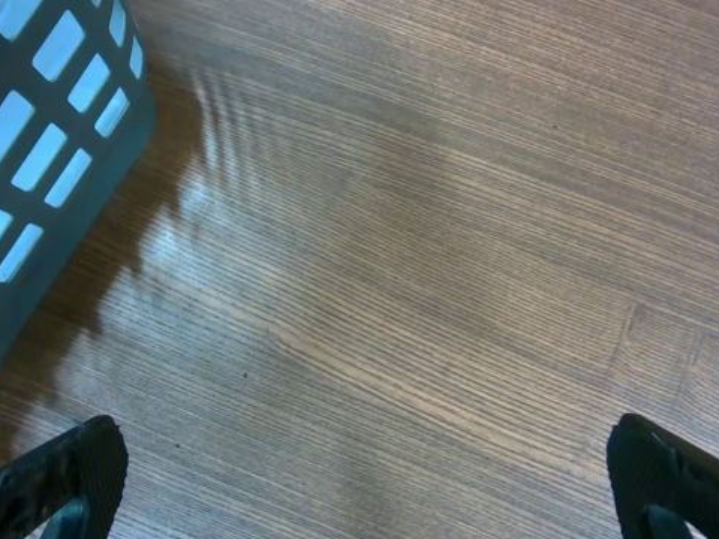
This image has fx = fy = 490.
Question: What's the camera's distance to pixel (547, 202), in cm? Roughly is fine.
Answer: It's roughly 26 cm from the lens.

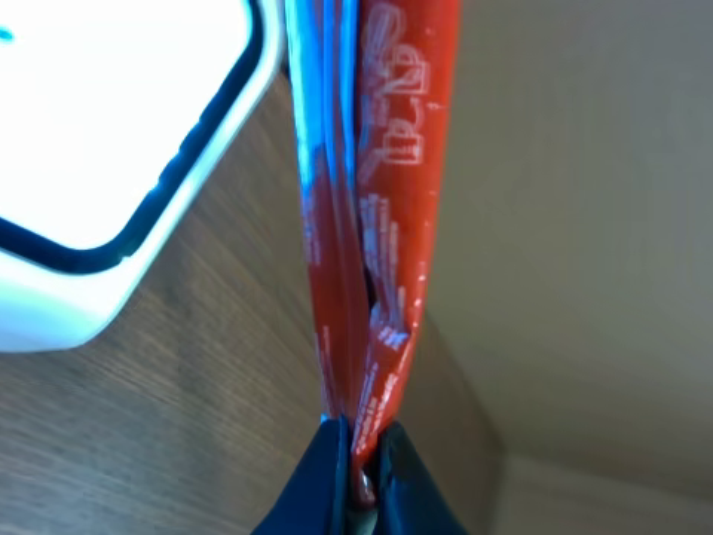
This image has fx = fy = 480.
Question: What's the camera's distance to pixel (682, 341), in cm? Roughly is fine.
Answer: It's roughly 34 cm from the lens.

